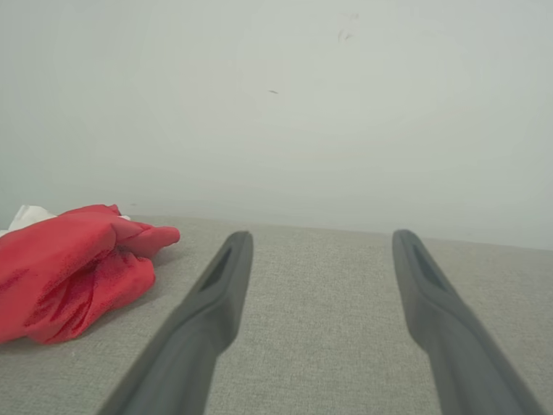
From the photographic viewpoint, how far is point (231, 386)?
25.9 cm

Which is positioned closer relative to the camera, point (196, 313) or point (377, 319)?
point (196, 313)

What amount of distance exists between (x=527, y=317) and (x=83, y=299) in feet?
1.324

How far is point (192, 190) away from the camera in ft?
2.286

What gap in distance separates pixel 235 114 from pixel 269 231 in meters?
0.237

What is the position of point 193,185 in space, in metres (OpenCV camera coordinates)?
(-0.153, -0.040, 0.693)

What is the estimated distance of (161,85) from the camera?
24.71 inches

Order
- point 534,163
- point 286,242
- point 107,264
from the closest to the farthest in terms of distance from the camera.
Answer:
1. point 107,264
2. point 286,242
3. point 534,163

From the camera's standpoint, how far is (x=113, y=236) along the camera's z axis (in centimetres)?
32.4

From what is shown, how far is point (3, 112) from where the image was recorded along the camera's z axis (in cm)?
70.3

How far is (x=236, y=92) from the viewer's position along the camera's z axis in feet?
1.994

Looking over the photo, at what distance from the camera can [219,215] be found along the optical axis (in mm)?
708

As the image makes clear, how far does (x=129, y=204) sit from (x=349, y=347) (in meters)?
0.576

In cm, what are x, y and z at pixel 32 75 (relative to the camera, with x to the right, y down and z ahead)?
(-41.2, -22.5, 66.2)

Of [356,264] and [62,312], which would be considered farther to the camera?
[356,264]

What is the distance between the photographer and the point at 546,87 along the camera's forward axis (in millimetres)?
503

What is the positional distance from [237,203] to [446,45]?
0.448m

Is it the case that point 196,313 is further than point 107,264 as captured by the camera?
No

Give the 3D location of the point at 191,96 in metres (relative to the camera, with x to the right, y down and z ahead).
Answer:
(-0.140, -0.186, 0.625)

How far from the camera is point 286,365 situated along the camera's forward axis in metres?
0.273

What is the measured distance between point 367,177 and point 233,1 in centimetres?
34.7

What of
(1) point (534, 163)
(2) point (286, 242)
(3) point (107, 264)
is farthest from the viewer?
(1) point (534, 163)

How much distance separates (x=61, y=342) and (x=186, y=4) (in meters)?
0.495
